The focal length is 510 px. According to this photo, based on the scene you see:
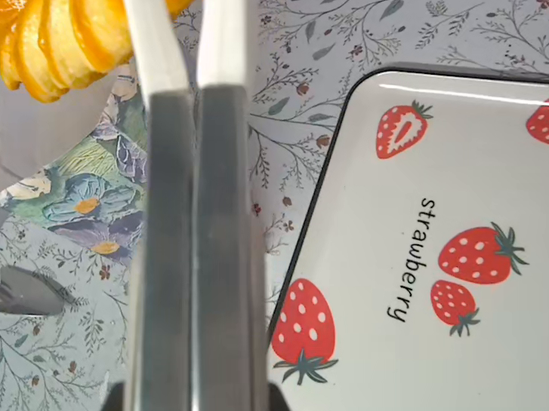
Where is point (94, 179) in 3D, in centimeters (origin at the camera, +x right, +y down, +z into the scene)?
(-13.8, -1.9, 36.8)

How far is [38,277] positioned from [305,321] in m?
0.379

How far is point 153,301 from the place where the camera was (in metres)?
0.067

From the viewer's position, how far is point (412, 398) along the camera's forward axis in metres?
0.457

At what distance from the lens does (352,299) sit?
1.637ft

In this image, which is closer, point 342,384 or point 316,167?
point 342,384

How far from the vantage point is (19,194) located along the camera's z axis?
34.8cm

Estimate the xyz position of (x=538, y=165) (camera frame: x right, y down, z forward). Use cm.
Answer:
(22.3, -3.7, 48.0)

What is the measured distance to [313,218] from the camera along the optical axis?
536 millimetres

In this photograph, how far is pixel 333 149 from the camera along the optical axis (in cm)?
54.5

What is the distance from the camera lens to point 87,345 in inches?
23.51

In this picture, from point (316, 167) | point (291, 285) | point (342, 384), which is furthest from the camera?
point (316, 167)

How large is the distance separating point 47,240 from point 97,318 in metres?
0.150

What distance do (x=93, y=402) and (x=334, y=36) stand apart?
0.483 meters

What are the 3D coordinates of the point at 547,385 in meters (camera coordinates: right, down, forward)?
(0.194, 0.118, 0.429)

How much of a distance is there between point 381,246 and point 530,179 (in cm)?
13.6

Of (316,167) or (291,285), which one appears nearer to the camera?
(291,285)

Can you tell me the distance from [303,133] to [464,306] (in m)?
0.230

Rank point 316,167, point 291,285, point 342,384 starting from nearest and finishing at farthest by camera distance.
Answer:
1. point 342,384
2. point 291,285
3. point 316,167

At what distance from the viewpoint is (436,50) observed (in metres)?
0.557

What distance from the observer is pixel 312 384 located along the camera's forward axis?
0.488 meters

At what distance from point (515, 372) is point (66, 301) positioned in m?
0.482
